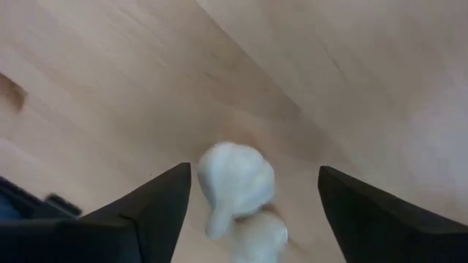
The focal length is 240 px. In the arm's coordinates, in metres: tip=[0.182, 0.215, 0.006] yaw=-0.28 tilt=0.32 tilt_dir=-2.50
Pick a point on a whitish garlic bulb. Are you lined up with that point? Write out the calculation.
Whitish garlic bulb: pixel (234, 183)
Spot straight below the gripper: (257, 173)
Gap right in the image: about -0.008 m
Gap up in the image: about 0.003 m
Image right, in the arm's axes = (cos(yaw), sin(yaw)) = (cos(-0.28), sin(-0.28)) = (0.961, -0.276)
Image up, in the arm's axes = (-sin(yaw), cos(yaw)) = (0.276, 0.961)
Move = gap right * image right + gap up * image up = -0.008 * (0.961, -0.276) + 0.003 * (0.276, 0.961) = (-0.007, 0.005) m
Goal = tip + move = (0.182, 0.215) + (-0.007, 0.005) = (0.175, 0.220) m
Length of the move = sqrt((-0.007)^2 + 0.005^2) = 0.009 m
Lined up (within 0.02 m)? 0.009 < 0.02, so yes
